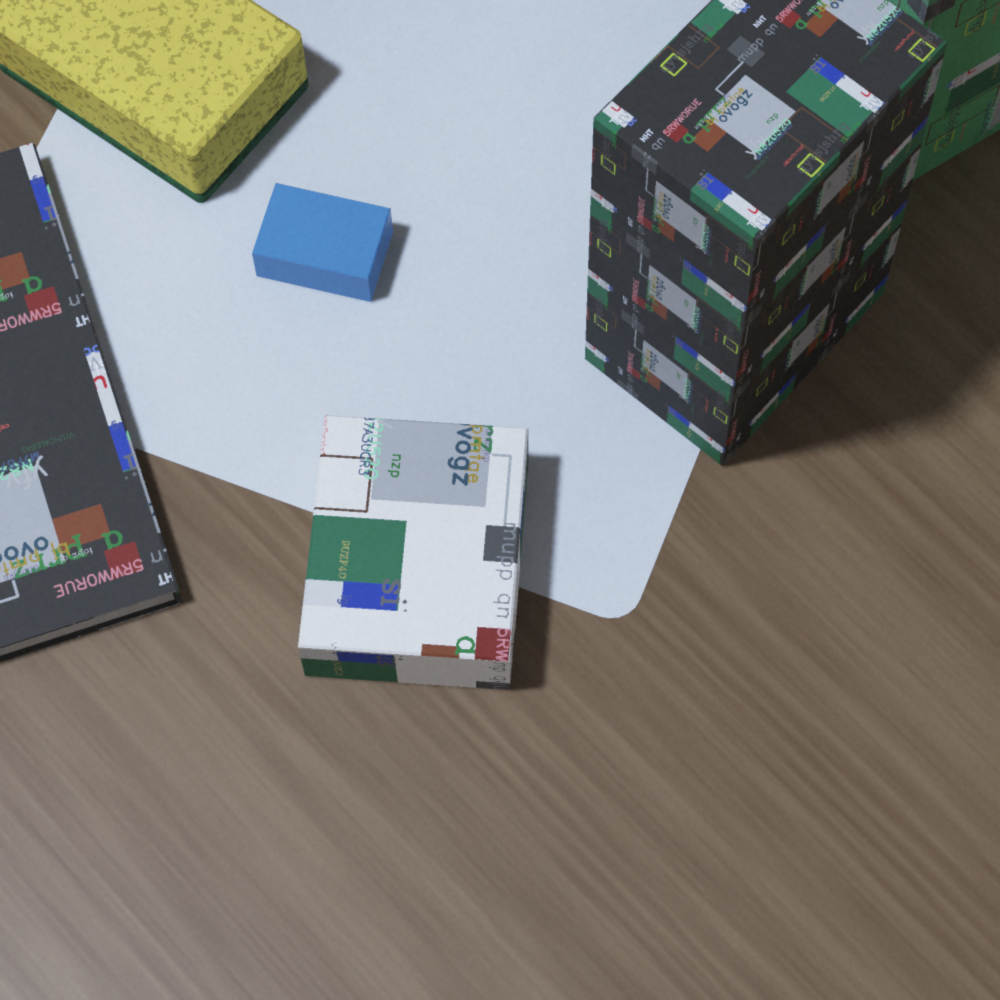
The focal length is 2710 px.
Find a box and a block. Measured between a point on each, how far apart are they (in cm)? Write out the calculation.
Box: at (415, 552), depth ≈ 92.9 cm
Block: at (322, 242), depth ≈ 99.1 cm
Offset in the image plane ≈ 11.8 cm
Depth offset = 99.1 - 92.9 = 6.2 cm
Distance = √(offset in the image plane² + depth offset²) = √(11.8² + 6.2²) = 13.3 cm
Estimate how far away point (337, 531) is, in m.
0.933
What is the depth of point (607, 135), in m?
0.839
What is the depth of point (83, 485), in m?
0.960
